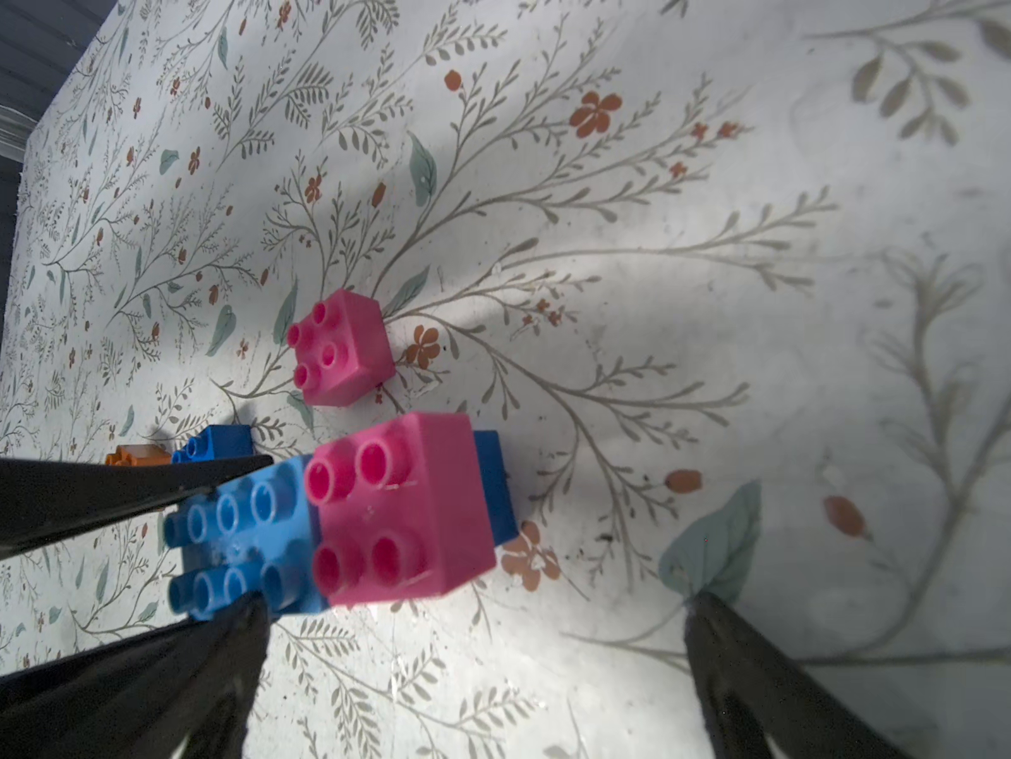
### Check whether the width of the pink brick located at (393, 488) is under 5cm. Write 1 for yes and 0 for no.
1

